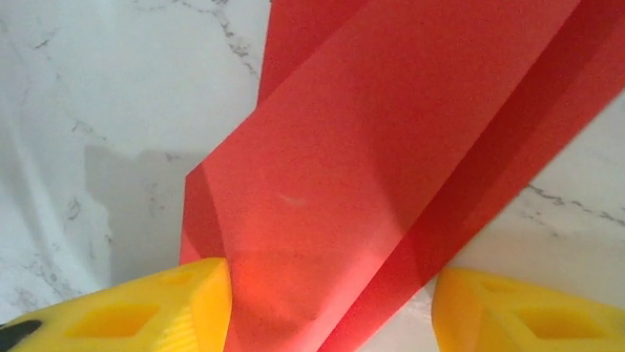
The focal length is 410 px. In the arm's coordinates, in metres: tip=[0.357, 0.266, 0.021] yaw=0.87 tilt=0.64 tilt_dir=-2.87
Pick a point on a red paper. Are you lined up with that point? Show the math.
Red paper: pixel (318, 184)
Going straight down, the gripper lands at: (338, 281)
Offset right in the image ≈ -0.004 m
Offset up in the image ≈ 0.022 m
Image right, in the arm's axes = (cos(yaw), sin(yaw)) = (cos(0.87), sin(0.87)) = (0.645, 0.764)
Image up, in the arm's axes = (-sin(yaw), cos(yaw)) = (-0.764, 0.645)
Move = offset right · image right + offset up · image up = -0.004 · (0.645, 0.764) + 0.022 · (-0.764, 0.645) = (-0.019, 0.011) m
New position = tip + move = (0.357, 0.266) + (-0.019, 0.011) = (0.338, 0.277) m
Distance to move = √((-0.019)² + 0.011²) = 0.022 m
Lined up (within 0.02 m)? 0.022 ≥ 0.02, so no
